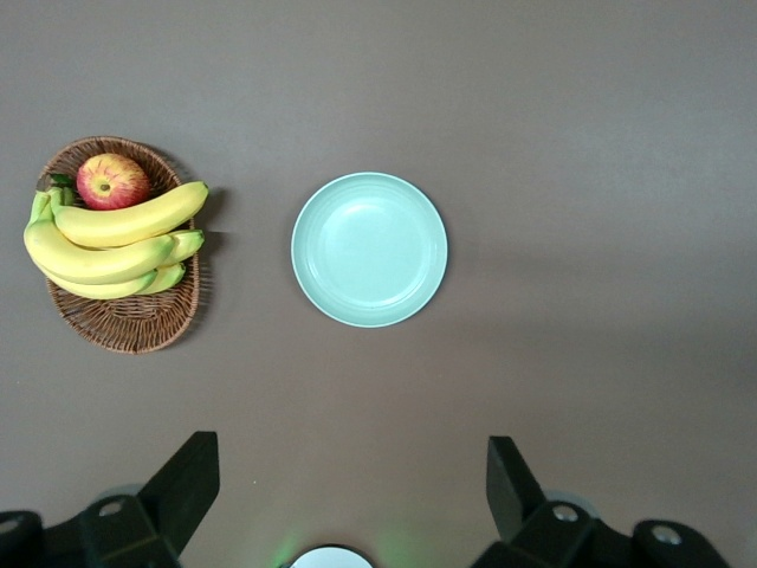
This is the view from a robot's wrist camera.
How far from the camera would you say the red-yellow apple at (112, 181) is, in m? ~0.527 meters
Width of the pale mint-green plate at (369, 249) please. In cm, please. ~20.0 centimeters
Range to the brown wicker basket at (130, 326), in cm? ~62.6 centimeters
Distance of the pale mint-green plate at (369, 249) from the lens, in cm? ~60.3 centimeters
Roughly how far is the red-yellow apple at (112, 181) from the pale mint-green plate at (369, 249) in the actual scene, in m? ~0.313 meters
